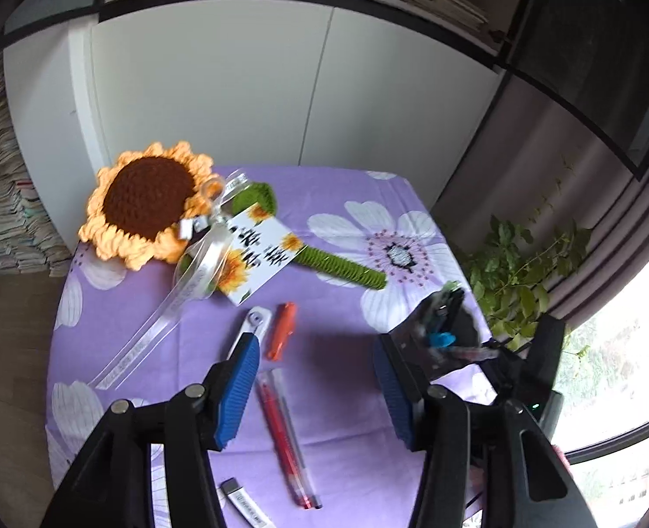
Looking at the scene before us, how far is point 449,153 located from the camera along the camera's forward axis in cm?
75.7

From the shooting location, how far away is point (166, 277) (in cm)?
27.7

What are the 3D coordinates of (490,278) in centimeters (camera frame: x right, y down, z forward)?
(39.5, 3.3, 55.2)

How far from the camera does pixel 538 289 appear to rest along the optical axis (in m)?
0.516

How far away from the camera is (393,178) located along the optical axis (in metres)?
0.507

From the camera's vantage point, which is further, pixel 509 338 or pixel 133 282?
pixel 509 338

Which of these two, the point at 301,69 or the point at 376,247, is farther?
the point at 301,69

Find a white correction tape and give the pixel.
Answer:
[253, 329]

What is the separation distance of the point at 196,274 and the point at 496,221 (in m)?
0.676

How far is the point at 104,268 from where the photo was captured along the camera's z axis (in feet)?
0.849

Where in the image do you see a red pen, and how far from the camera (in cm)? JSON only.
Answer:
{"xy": [284, 441], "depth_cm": 20.2}

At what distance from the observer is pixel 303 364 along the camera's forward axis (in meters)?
0.257

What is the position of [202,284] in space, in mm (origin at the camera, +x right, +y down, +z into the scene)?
(-122, 20, 247)

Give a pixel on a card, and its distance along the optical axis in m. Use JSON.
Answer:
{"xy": [258, 253], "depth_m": 0.293}

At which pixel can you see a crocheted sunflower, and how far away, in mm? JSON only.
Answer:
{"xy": [148, 204], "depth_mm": 254}

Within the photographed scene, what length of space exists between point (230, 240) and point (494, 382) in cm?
30.1

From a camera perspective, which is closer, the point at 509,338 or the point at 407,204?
the point at 407,204

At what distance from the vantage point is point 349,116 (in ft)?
1.968

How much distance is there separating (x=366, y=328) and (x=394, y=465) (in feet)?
0.519

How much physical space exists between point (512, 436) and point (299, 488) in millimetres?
213

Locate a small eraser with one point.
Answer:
[249,506]

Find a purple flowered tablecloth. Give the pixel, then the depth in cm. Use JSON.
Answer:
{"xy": [341, 349], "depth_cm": 27.5}

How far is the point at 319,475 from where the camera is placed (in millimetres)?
190
